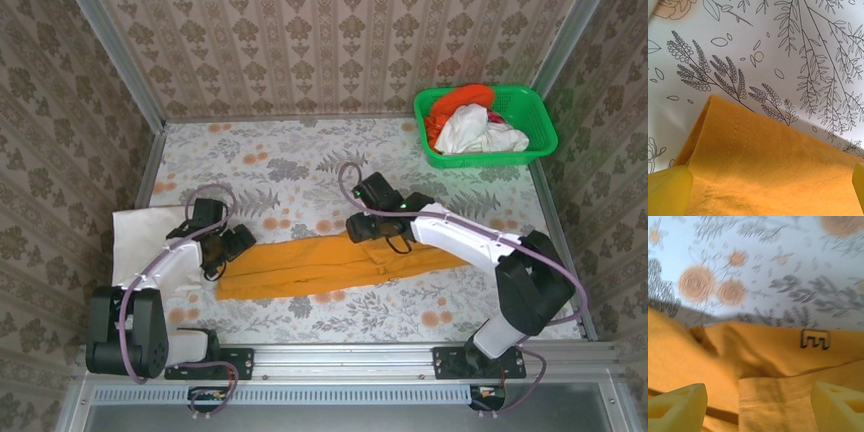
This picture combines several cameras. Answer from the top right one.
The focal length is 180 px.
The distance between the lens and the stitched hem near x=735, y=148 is 87 mm.
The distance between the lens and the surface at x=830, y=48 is 113 mm.
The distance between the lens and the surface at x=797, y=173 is 101 mm.
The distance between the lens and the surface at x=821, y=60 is 114 mm.
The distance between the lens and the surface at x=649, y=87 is 97 mm.
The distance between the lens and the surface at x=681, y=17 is 94 mm.
